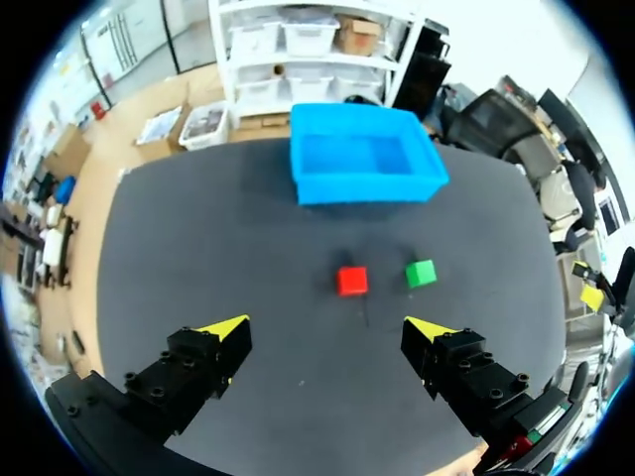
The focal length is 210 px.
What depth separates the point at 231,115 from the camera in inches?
46.63

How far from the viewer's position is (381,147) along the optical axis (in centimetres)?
36.3

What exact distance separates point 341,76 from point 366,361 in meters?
1.611

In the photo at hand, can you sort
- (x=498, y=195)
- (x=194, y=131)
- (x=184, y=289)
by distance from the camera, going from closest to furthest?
1. (x=184, y=289)
2. (x=498, y=195)
3. (x=194, y=131)

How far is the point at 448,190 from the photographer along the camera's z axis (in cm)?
35.3

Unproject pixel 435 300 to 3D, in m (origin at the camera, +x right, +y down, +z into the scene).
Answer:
(0.162, 0.087, 0.275)

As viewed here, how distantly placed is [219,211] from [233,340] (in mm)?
239

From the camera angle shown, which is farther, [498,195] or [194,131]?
[194,131]

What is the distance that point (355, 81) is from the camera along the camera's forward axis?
1.070 metres

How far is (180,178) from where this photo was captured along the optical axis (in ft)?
0.958

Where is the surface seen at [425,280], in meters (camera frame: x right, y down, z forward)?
(0.131, 0.050, 0.255)

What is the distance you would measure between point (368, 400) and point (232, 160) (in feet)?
1.417

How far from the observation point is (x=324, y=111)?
1.005 feet

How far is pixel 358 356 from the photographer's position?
240 millimetres

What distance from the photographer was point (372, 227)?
30.3cm

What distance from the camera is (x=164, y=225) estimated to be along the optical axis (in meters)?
0.260

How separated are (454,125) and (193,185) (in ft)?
4.055

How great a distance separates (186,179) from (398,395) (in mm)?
477

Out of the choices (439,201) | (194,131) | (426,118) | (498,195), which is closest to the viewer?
(439,201)

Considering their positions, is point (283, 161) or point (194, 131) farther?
point (194, 131)

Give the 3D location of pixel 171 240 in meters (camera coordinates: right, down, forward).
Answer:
(-0.236, -0.003, 0.255)

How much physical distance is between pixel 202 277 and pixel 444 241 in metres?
0.375

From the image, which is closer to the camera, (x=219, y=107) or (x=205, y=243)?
(x=205, y=243)
